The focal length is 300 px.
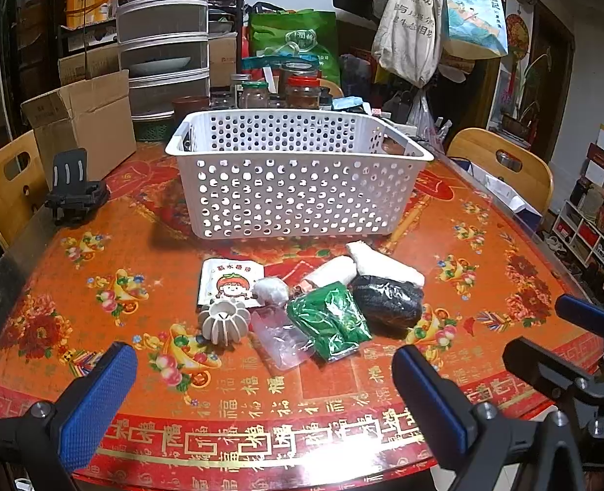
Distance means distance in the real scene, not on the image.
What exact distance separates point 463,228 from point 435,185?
6.10 inches

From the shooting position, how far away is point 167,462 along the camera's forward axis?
0.16 metres

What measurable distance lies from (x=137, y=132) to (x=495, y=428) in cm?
82.7

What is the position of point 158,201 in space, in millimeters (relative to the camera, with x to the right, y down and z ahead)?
(-221, -71, 430)

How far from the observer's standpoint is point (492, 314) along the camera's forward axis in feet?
1.02

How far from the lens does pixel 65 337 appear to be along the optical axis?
220 mm

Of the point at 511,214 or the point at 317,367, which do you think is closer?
the point at 317,367

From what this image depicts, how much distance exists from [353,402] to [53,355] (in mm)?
282

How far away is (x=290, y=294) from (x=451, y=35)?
1006 mm

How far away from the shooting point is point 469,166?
829mm

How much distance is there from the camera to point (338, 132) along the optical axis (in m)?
0.49

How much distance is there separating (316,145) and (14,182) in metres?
0.66

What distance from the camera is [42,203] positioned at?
538 millimetres

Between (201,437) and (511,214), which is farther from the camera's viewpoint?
(511,214)

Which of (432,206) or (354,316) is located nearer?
(354,316)

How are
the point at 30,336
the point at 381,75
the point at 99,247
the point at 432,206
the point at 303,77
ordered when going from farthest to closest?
1. the point at 381,75
2. the point at 303,77
3. the point at 432,206
4. the point at 99,247
5. the point at 30,336

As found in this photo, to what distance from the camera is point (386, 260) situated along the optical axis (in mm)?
326

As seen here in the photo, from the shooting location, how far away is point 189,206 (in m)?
0.32

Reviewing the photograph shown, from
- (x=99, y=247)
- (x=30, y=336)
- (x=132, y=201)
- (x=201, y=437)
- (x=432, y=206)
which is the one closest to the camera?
(x=201, y=437)

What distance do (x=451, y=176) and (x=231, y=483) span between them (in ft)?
2.37

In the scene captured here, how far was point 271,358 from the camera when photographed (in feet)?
0.81

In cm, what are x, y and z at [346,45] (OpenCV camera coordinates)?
(24.6, -97.9, 124.1)

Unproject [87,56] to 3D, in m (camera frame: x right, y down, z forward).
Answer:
(-0.778, -0.741, 0.754)
